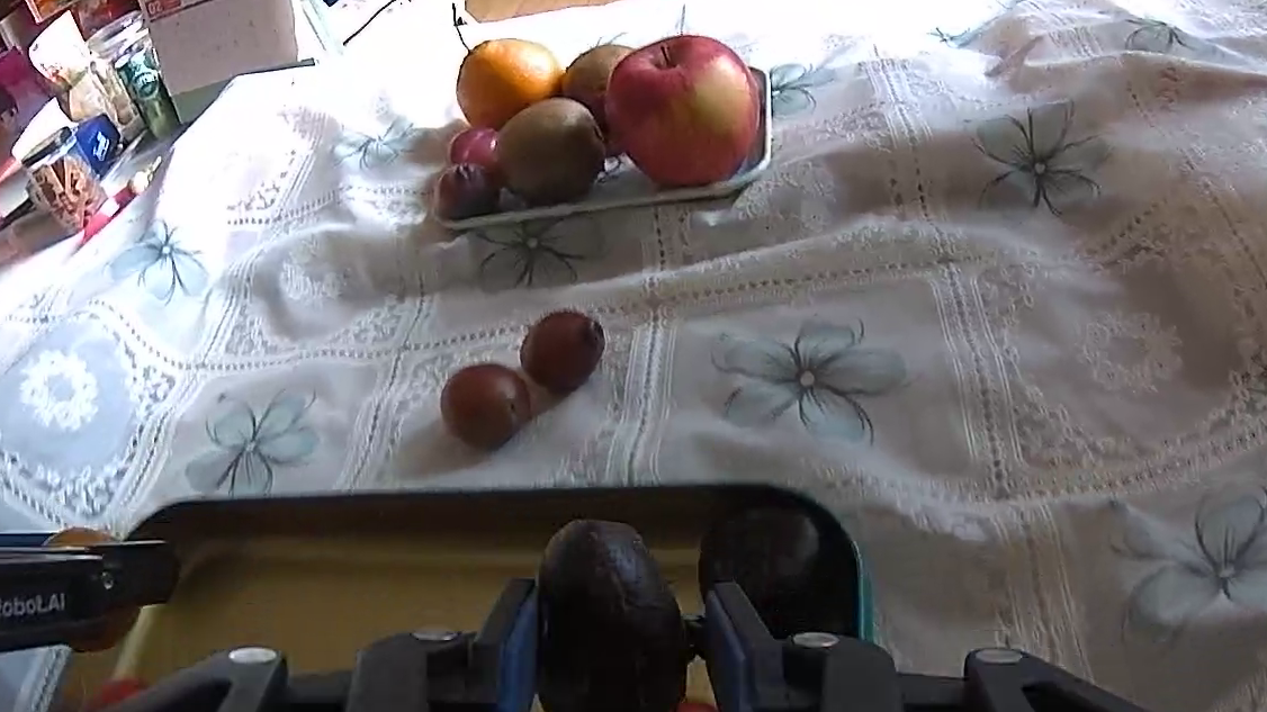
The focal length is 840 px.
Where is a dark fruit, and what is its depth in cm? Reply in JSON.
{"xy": [559, 352], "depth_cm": 35.4}
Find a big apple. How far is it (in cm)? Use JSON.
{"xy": [684, 108], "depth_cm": 37.0}
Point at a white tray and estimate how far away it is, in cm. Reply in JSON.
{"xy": [621, 189], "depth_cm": 43.2}
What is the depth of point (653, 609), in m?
0.124
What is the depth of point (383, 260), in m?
0.448
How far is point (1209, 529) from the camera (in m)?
0.214
